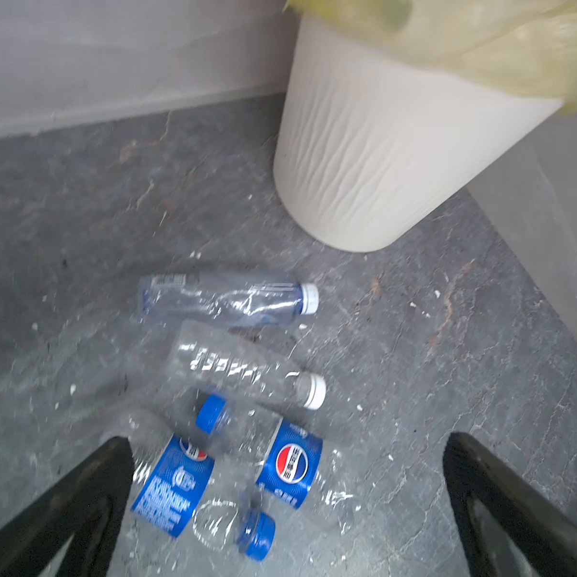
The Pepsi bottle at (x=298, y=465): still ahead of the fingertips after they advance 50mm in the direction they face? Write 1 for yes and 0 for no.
1
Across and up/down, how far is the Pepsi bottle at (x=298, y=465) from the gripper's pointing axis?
9mm right, then 169mm down
